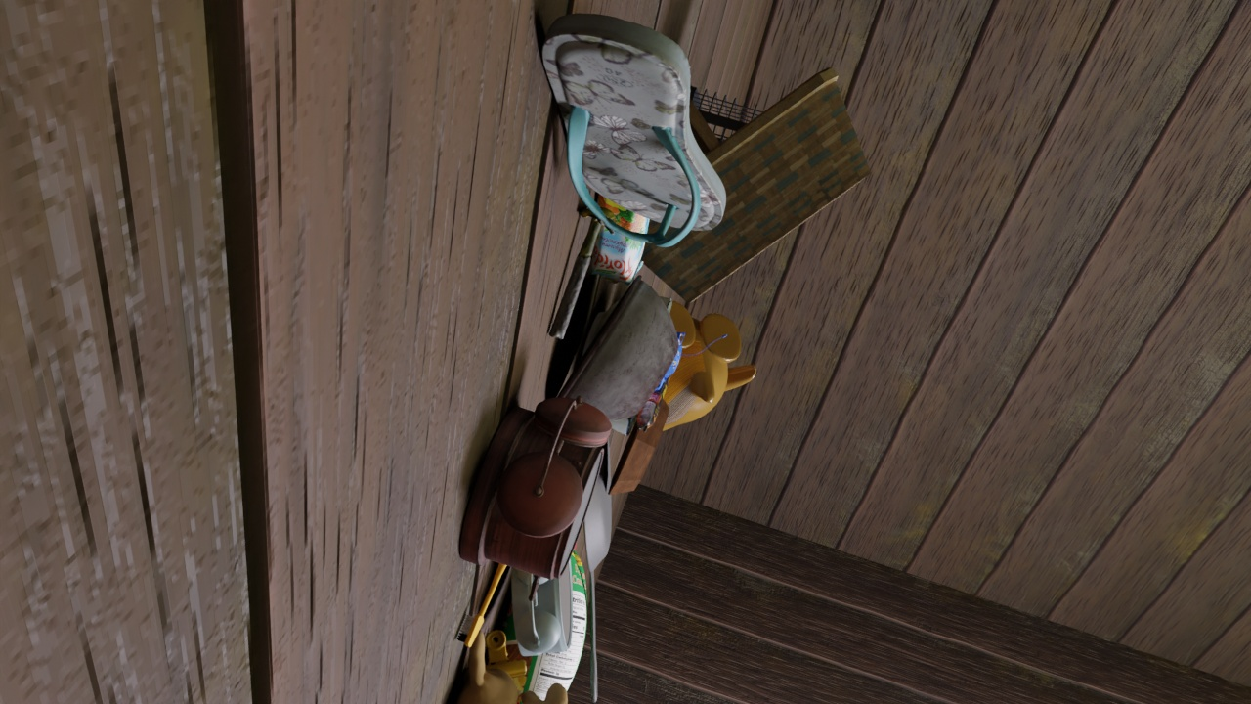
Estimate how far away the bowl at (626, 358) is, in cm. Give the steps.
Edge pixels: (666, 301), (597, 408)
Real size ≈ 13.5 cm
Apparent size = √((666 − 597)² + (408 − 301)²) = 127 px
Focal length ≈ 900 px
Distance = focal length × real size / apparent size = 900 × 13.5 / 127 = 95.7 cm
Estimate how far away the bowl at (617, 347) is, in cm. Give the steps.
Edge pixels: (665, 300), (598, 409)
Real size ≈ 11.6 cm
Apparent size = √((665 − 598)² + (409 − 300)²) = 128 px
Distance = focal length × real size / apparent size = 900 × 11.6 / 128 = 81.6 cm
